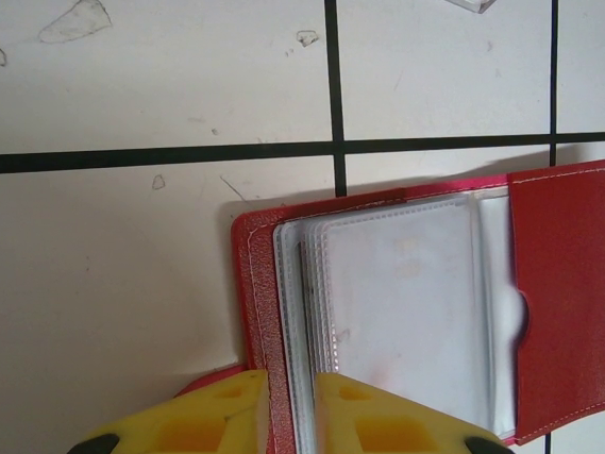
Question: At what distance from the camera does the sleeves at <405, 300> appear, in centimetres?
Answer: Around 12.7 cm.

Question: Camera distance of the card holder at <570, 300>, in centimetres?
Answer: The card holder at <570, 300> sits about 16.5 cm away.

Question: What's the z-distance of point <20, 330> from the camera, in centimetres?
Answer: About 8.9 cm.

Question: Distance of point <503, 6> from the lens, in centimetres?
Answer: It's 15.0 cm away.

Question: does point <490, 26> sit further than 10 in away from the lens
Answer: No.

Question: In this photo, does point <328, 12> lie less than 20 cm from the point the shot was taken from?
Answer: Yes.

